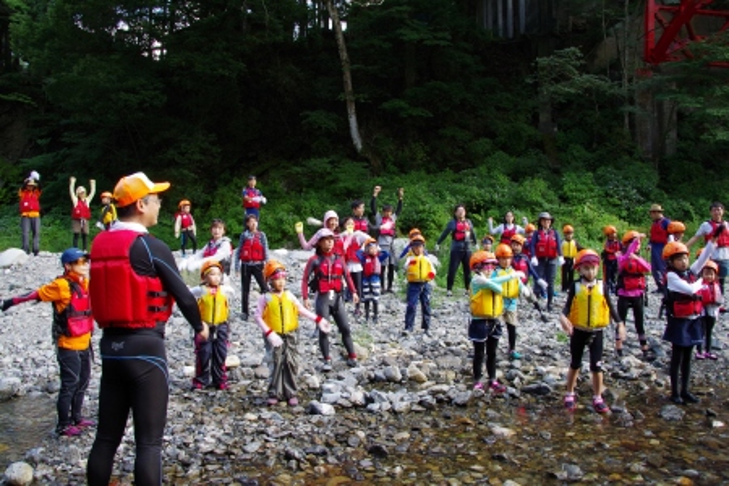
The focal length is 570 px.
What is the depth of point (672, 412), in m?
6.195
